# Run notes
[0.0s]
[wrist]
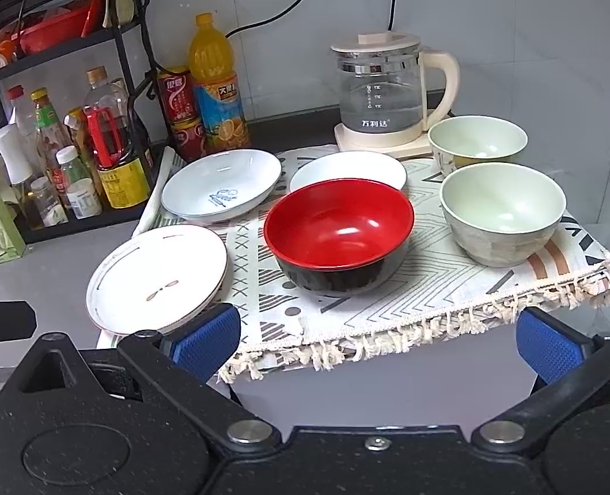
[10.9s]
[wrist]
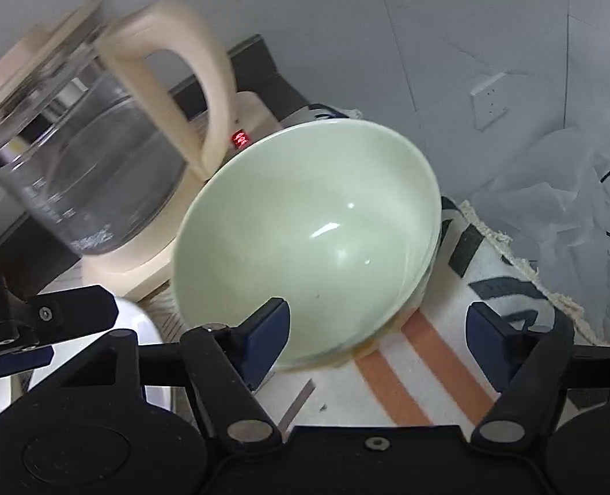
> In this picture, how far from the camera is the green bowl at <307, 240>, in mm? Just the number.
283
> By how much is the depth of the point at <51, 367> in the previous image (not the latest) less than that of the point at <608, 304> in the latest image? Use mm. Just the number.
525
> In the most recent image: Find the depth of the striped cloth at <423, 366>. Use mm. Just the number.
221
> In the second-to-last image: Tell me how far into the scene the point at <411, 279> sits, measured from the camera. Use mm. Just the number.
484
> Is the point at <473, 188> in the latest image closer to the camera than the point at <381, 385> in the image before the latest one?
No
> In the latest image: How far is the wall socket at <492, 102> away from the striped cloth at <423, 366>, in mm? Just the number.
619
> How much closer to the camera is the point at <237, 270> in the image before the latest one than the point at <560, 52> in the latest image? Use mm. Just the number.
122
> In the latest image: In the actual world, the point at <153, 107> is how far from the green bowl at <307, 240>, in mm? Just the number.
143
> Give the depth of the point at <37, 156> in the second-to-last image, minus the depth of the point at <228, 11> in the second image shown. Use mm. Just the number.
281
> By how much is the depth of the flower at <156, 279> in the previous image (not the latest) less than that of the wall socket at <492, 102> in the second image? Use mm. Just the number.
127
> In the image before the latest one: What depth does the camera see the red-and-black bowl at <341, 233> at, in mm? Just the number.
529
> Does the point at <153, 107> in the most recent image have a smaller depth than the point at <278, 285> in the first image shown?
Yes
